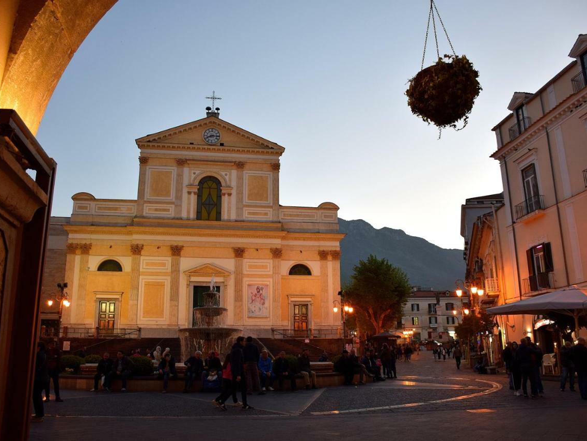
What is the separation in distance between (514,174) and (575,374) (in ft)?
30.9

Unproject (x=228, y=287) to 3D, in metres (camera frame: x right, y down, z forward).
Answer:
(-4.42, 4.61, 36.93)

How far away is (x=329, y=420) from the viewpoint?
8723 mm

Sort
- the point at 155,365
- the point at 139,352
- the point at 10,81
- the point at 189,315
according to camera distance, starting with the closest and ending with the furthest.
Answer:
the point at 10,81
the point at 155,365
the point at 139,352
the point at 189,315

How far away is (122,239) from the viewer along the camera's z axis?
37.0m

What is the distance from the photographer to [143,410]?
11.1 meters

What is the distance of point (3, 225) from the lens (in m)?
3.54

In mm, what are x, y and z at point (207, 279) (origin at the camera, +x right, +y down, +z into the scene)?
(-5866, 4068, 36905)

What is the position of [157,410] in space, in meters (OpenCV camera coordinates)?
(-2.77, 3.88, 11.02)

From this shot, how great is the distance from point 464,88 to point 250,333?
32.3 m

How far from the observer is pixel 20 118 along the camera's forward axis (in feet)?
11.9

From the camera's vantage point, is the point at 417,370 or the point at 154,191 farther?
the point at 154,191

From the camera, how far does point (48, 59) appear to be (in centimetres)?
410

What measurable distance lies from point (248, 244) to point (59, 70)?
33805 mm

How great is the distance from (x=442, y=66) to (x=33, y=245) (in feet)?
12.7

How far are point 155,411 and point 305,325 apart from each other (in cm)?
2724

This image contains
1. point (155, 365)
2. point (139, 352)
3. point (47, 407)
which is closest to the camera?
point (47, 407)

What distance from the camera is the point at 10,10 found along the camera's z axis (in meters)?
3.48

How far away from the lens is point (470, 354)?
108ft

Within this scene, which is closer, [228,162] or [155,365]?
[155,365]

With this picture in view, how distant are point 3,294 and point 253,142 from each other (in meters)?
37.2

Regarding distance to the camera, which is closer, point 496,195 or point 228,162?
point 228,162

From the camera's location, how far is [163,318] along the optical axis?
116ft
